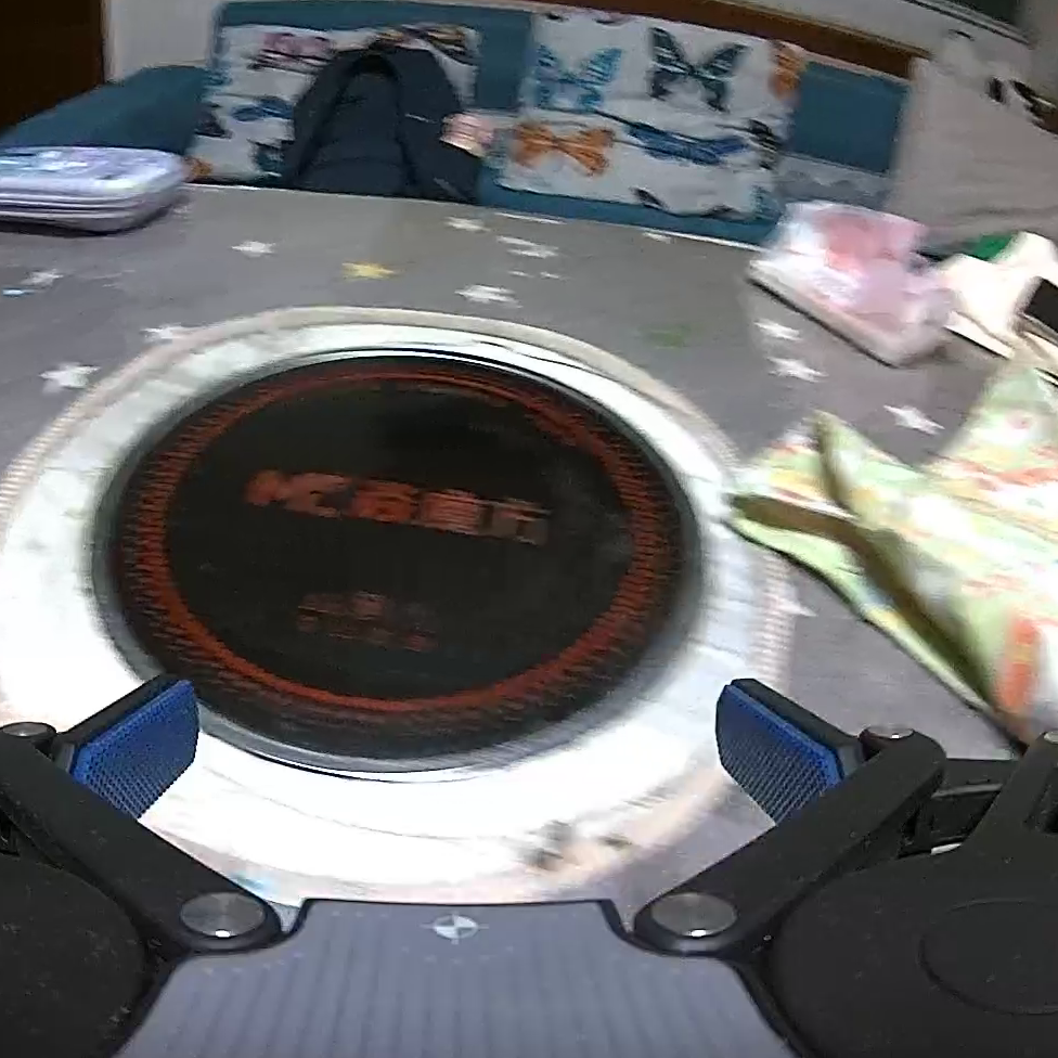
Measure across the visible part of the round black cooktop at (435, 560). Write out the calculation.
Actual span ≈ 22.1 cm
Opposite edges: (95, 568), (695, 555)
Span in the image = √((695 − 95)² + (568 − 555)²) = 600 px
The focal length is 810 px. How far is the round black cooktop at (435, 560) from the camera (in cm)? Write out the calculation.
Distance from the camera = focal length × actual span ÷ span in the image = 810 × 22.1 ÷ 600 = 29.8 cm
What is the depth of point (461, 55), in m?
1.596
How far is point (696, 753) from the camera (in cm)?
22.3
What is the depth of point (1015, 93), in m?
1.496
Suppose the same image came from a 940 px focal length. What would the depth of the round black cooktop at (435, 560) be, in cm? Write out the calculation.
Distance from the camera = focal length × actual span ÷ span in the image = 940 × 22.1 ÷ 600 = 34.6 cm
